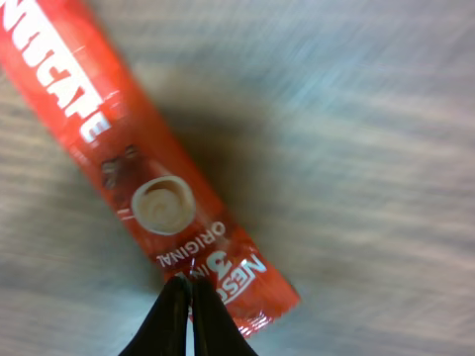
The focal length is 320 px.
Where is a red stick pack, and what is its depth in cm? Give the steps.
Location: (47, 43)
Edges: (90, 180), (164, 125)
Apparent size = sqrt((164 - 90)**2 + (180 - 125)**2) = 92 px
Actual size ~ 2.9 cm
Depth = focal length * actual size / apparent size = 320 * 2.9 / 92 = 10.1 cm
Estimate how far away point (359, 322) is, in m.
0.101
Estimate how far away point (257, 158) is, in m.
0.099
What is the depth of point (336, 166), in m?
0.097
